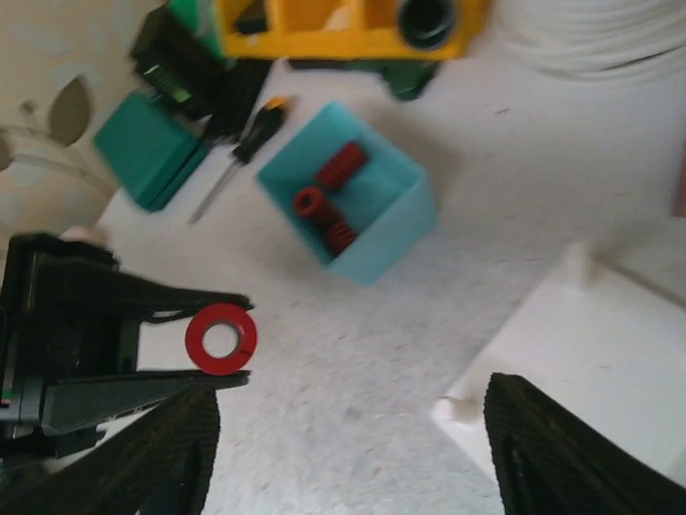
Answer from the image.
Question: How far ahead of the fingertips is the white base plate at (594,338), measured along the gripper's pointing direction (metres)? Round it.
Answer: ~0.16 m

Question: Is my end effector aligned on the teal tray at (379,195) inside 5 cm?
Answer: No

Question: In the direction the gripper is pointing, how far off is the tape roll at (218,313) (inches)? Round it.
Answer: ~4 in

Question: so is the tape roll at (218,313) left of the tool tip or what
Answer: Yes

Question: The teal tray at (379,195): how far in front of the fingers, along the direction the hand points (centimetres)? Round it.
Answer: ~32 cm

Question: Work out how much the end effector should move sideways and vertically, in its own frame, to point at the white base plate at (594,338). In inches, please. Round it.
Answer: Right: 7 in, then down: 4 in

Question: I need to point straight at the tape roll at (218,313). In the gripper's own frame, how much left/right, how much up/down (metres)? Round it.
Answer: Left: 0.06 m, then down: 0.04 m

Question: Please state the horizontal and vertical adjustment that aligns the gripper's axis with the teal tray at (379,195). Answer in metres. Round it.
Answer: Right: 0.03 m, then down: 0.06 m

